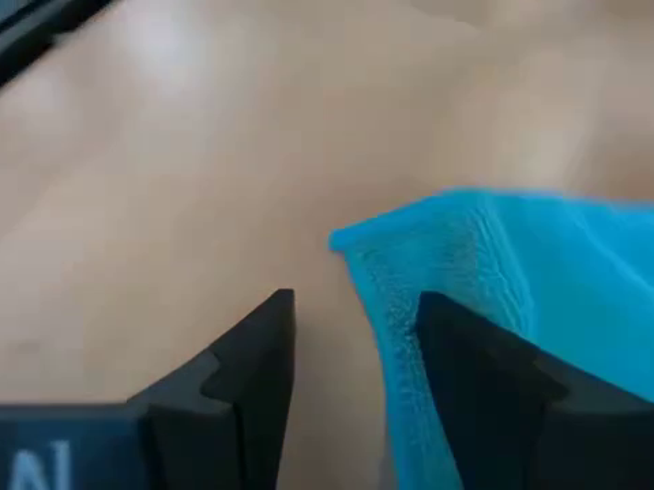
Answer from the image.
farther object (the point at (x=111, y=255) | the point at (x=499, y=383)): point at (x=111, y=255)
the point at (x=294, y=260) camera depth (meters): 0.111
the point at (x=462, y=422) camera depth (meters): 0.092
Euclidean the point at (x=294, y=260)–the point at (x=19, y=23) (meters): 0.126
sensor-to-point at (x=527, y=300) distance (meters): 0.111
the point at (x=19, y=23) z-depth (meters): 0.144
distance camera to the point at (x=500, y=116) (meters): 0.138
